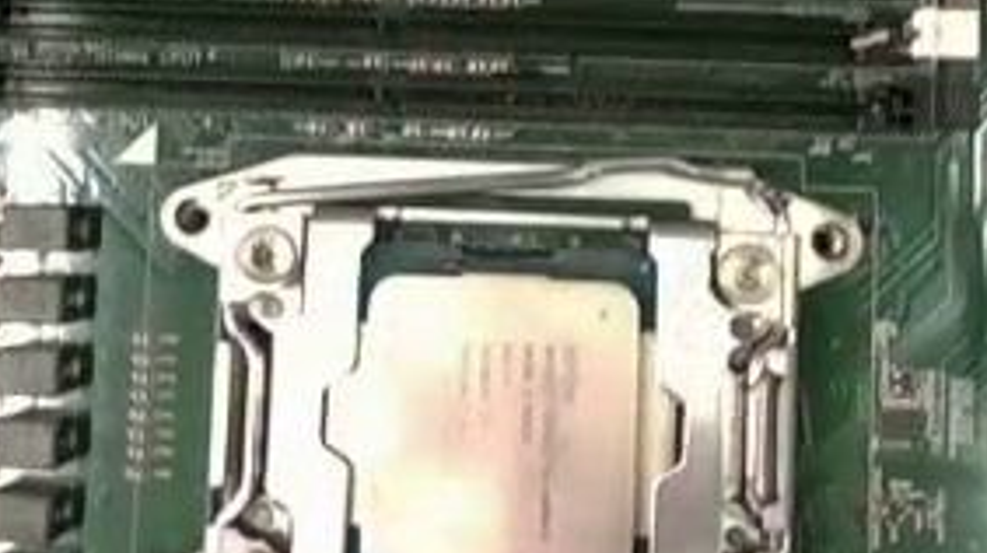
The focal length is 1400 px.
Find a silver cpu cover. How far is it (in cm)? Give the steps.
Pixel: (474, 414)
Edge pixels: (219, 418), (793, 433)
Size in the image = √((793 - 219)² + (433 - 418)²) = 574 px
Real size ≈ 8.2 cm
Depth = focal length × real size / size in the image = 1400 × 8.2 / 574 = 20.0 cm
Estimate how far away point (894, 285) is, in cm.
20.4
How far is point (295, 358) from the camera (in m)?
0.198
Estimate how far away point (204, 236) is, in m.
0.205
